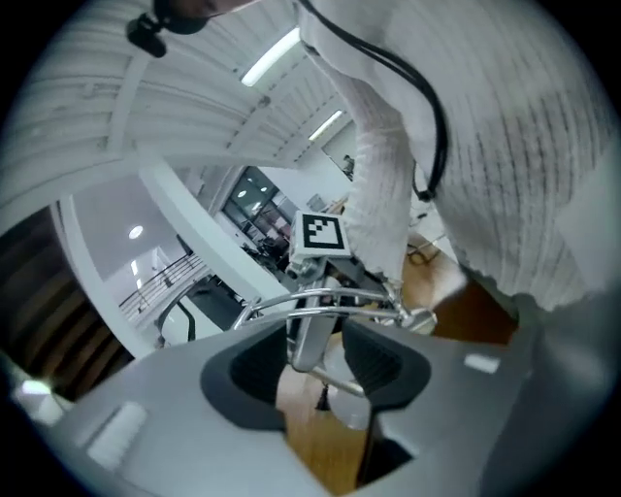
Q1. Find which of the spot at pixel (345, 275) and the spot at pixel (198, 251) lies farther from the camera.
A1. The spot at pixel (198, 251)

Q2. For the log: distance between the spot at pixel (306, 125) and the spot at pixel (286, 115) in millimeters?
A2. 1039 mm

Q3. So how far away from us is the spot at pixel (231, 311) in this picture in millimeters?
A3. 1186 mm

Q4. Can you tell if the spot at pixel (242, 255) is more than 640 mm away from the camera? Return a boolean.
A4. True

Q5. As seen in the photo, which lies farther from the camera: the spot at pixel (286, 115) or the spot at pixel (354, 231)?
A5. The spot at pixel (286, 115)

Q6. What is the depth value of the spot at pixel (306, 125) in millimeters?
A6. 3098 mm

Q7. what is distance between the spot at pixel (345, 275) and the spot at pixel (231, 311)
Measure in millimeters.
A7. 1409 mm

